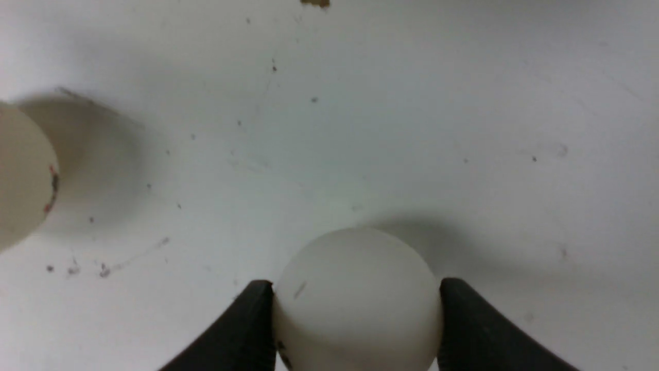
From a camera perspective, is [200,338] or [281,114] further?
[281,114]

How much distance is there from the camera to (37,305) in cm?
12.7

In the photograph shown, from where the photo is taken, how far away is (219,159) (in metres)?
0.124

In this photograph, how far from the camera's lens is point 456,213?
0.131 m

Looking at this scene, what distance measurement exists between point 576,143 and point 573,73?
0.019m

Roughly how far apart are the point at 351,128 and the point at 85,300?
0.282 ft

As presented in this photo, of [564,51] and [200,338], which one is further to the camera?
[564,51]

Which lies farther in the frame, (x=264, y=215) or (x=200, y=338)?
(x=264, y=215)

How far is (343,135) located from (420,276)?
1.74 inches

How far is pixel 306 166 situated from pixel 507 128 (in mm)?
56

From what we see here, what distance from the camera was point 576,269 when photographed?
13.8 centimetres

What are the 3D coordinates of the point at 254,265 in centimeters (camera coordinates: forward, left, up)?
(12.9, 2.4, -2.0)

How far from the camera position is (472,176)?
13.0cm

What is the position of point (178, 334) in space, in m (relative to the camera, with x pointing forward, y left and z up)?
(0.131, 0.045, -0.039)

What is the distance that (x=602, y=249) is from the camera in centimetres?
13.7

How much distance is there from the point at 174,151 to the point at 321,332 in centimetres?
6.2

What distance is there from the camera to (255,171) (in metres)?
0.125

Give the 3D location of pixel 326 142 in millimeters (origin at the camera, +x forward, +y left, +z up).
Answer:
(125, 4, 14)

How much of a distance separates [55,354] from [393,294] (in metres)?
0.098

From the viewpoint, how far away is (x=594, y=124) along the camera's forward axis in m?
0.130

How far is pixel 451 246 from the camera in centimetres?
13.3
